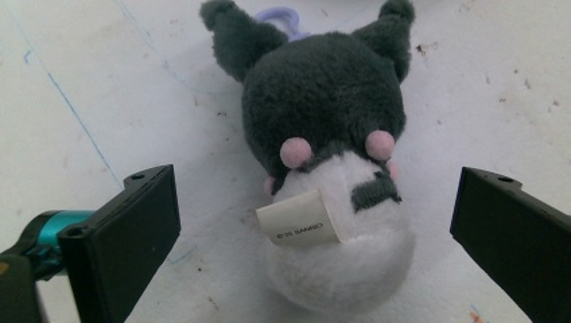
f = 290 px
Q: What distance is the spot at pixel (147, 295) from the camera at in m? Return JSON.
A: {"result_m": 0.130}
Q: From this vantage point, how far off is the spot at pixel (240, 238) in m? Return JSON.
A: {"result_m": 0.136}
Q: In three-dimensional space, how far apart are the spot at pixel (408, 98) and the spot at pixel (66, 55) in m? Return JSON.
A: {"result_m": 0.191}
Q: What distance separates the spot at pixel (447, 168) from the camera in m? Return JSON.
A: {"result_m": 0.144}
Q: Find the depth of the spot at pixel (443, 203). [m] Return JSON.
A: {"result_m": 0.140}
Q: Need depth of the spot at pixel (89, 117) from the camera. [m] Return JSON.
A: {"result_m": 0.154}
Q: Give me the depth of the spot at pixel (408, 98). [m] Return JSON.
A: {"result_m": 0.155}
